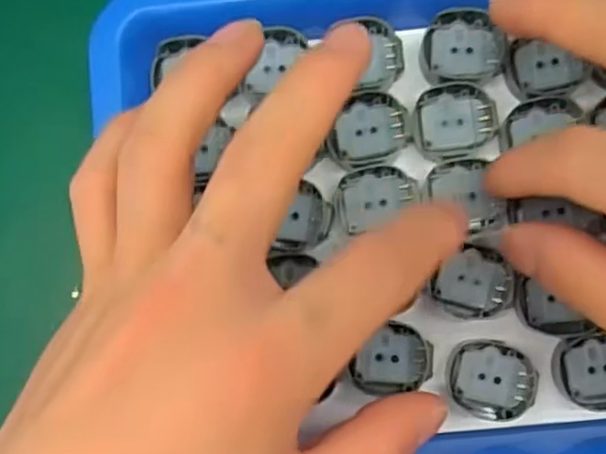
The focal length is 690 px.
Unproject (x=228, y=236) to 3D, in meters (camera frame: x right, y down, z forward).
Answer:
(-0.017, 0.002, 0.164)

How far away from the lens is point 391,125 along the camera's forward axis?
0.237 meters

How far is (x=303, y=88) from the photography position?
177 millimetres

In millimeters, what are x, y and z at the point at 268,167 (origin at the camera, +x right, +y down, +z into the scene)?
(-8, -15, 170)

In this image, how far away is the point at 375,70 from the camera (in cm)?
23.8

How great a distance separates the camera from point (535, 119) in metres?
0.233

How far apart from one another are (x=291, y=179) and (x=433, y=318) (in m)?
0.090

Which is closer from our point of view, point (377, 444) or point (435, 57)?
point (377, 444)

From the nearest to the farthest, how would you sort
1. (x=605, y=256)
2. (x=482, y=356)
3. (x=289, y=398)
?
(x=289, y=398) → (x=605, y=256) → (x=482, y=356)

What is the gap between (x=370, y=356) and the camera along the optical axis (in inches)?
9.04

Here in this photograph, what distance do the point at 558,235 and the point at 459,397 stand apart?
6.6 centimetres

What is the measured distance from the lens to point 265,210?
0.555ft

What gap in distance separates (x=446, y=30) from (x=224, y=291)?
13.2 cm

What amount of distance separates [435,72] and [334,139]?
42mm

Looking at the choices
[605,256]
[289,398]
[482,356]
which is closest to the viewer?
[289,398]

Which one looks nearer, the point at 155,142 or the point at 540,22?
the point at 155,142

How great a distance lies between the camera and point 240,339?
0.153 metres

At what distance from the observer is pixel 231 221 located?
6.50 inches

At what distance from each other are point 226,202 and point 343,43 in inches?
2.19

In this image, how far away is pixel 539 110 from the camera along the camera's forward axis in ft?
0.764

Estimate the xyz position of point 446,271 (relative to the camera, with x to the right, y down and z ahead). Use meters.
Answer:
(0.048, 0.015, 0.231)

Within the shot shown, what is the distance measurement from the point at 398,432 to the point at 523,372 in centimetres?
5.9

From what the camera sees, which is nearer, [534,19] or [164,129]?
[164,129]
